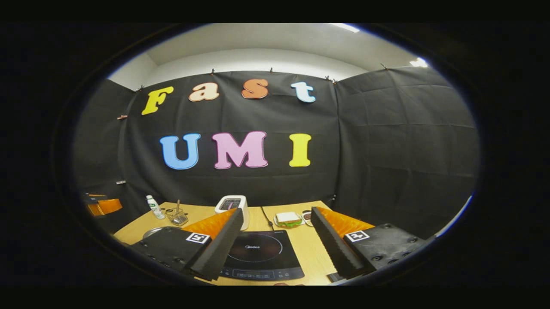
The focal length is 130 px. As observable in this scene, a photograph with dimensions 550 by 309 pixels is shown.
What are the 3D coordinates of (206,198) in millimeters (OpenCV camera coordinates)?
(-482, 268, 786)

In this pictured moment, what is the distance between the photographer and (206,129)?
0.737m

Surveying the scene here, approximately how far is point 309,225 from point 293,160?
0.495 metres

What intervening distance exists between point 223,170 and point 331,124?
34.32 inches

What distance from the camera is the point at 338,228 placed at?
8.4 centimetres

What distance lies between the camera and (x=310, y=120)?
86.2 centimetres

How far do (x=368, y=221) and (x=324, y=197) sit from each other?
0.480 m

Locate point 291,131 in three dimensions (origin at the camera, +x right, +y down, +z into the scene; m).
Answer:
(0.106, -0.253, 0.844)

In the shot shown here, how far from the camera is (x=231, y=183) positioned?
80.9cm

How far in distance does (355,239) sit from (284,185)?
0.838 m

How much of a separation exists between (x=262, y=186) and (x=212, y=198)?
0.372 metres

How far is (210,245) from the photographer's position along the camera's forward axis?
60 millimetres

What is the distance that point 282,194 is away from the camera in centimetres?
89.7

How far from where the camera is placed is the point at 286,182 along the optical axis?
2.911ft

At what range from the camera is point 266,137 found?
812 mm

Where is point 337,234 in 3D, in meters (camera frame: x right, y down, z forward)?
(0.047, 0.060, 0.076)

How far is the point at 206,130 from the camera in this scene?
73.7 centimetres

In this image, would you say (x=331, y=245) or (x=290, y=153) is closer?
(x=331, y=245)

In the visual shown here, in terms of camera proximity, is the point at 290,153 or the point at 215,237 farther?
the point at 290,153

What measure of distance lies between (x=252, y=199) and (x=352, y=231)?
0.839 meters
